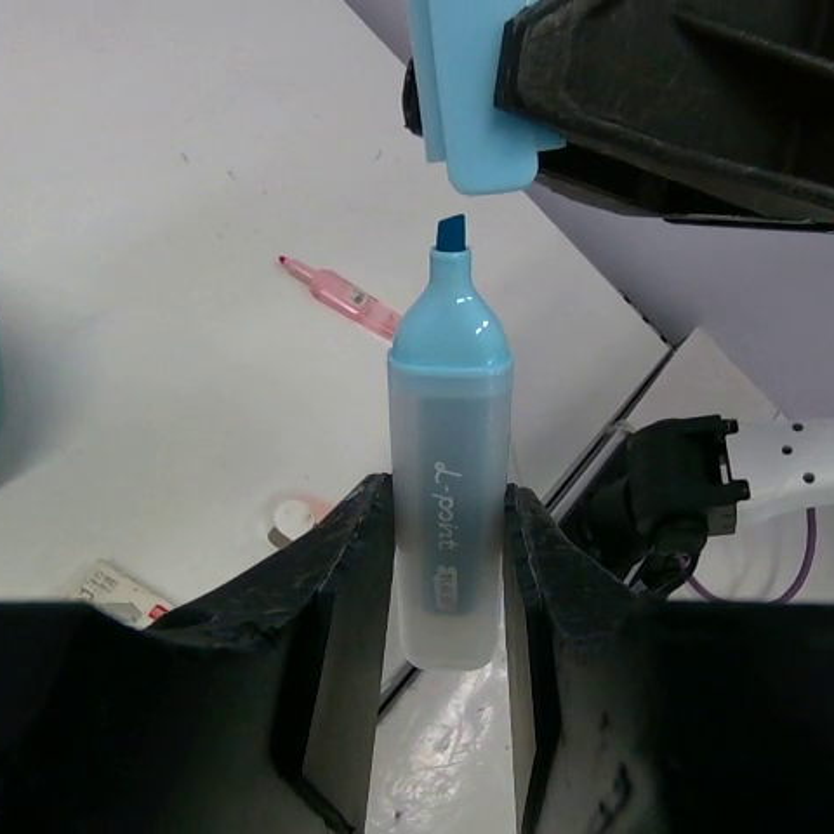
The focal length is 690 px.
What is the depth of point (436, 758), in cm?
43.4
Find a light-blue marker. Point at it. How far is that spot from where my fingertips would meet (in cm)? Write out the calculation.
Where the fingertips would meet: pixel (448, 499), depth ≈ 14.9 cm
Light-blue marker: pixel (450, 365), depth ≈ 12.3 cm
Forward = object depth - fingertip depth = 12.3 - 14.9 = -2.6 cm
Right of the fingertips ≈ 0.2 cm
Down from the fingertips ≈ -2.7 cm
Total distance = √(forward² + right² + down²) = √((-2.6)² + 0.2² + (-2.7)²) = 3.8 cm
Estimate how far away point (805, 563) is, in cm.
66.0
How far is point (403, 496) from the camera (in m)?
0.14
